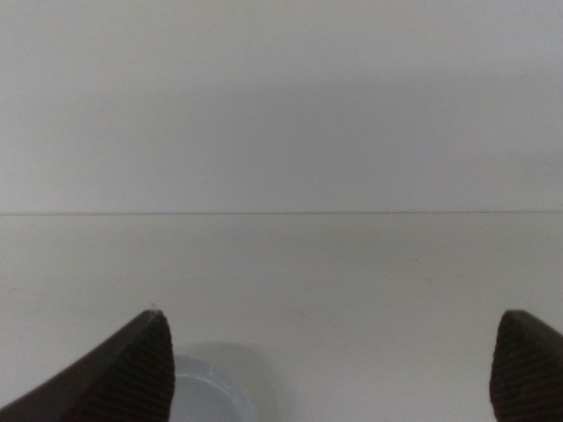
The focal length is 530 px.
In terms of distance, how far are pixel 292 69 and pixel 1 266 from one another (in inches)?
16.13

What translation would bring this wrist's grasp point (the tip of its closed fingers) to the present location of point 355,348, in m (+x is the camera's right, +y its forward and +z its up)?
(0.057, 0.371, -0.096)

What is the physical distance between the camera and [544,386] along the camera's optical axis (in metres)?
0.09

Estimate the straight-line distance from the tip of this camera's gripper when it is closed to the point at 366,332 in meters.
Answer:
0.40

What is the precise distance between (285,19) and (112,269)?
0.34 m

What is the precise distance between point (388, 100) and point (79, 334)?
1.273ft

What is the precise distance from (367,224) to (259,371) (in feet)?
0.69

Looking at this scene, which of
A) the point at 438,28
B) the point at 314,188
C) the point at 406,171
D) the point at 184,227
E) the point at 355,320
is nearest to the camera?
the point at 438,28

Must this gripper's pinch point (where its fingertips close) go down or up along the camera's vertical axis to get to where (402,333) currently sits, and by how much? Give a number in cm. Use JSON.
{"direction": "down", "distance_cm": 8.3}

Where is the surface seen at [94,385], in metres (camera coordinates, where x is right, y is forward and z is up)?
(-0.030, 0.086, -0.028)

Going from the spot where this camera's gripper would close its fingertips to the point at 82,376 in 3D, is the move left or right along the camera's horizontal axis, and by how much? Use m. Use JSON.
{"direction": "left", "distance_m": 0.044}

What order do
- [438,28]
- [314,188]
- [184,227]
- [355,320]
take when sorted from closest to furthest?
[438,28] < [355,320] < [314,188] < [184,227]

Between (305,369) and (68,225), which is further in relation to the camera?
(68,225)

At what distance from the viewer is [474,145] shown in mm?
532

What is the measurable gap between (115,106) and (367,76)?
0.887ft

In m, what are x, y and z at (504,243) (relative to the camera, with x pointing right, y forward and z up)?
(0.234, 0.548, -0.034)

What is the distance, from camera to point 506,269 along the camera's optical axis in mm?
524

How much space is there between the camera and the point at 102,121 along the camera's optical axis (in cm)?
59.5

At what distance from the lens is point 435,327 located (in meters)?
0.49

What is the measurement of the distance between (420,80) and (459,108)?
49 millimetres

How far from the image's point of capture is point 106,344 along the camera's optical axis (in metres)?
0.10

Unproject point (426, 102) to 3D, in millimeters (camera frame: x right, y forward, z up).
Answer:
(140, 508, 105)

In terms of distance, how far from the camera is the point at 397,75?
0.49m

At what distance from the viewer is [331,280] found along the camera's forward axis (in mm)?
552

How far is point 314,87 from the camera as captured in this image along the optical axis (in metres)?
0.52

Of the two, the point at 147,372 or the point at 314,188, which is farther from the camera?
the point at 314,188

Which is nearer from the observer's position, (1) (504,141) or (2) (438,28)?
(2) (438,28)
